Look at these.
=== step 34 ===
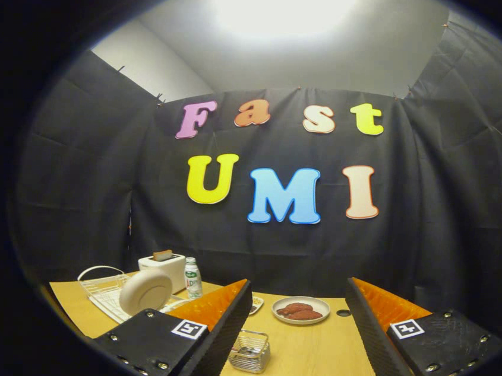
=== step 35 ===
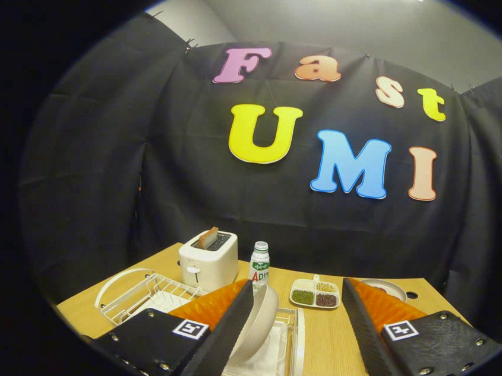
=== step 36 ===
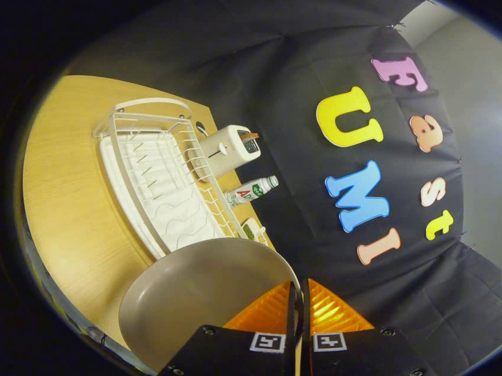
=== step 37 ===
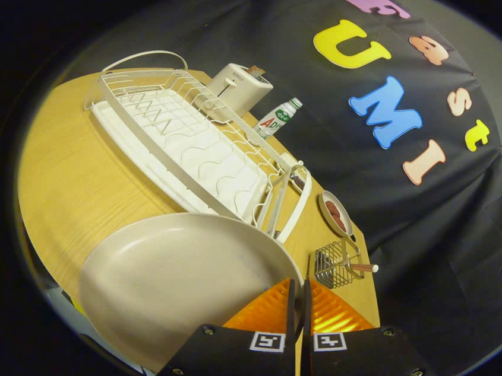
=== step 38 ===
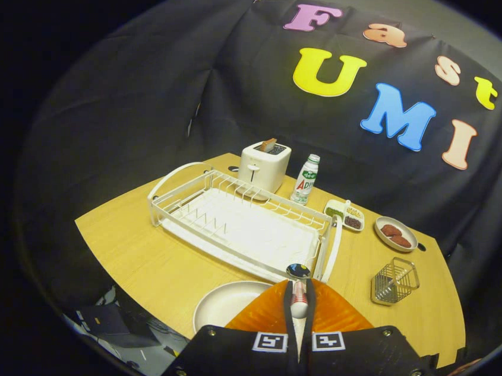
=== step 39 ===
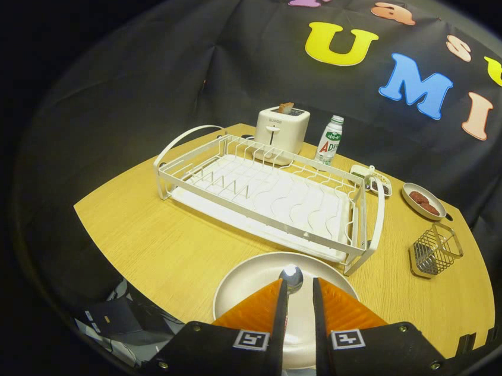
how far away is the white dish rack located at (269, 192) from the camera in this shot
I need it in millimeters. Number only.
432
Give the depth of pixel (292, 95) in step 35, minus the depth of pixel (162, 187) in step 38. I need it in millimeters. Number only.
230
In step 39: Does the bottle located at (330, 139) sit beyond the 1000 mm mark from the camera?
No.
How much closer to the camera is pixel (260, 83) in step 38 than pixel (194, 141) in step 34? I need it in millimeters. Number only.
335
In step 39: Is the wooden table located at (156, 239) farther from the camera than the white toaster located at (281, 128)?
No.
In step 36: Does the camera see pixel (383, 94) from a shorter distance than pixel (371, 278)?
Yes.
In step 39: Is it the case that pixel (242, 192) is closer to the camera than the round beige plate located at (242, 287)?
No.
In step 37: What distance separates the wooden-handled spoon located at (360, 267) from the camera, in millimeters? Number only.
260
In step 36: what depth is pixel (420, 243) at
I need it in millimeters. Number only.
812
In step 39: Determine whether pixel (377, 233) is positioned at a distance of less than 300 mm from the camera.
Yes.
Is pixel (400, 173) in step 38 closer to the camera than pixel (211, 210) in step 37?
No.
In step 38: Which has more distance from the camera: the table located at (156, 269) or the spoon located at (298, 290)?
table
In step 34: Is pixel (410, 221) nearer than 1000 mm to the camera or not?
Yes.
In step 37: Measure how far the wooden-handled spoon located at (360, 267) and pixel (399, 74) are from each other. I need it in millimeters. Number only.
957
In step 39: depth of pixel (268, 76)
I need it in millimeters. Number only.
796
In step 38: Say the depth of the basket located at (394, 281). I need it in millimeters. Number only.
256
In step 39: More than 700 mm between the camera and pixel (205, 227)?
No.
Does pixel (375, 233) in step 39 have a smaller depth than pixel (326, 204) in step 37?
Yes.
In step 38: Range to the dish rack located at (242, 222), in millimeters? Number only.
492
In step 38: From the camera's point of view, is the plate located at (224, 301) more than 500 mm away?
No.
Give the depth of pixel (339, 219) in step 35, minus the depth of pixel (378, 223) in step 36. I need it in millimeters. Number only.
-120
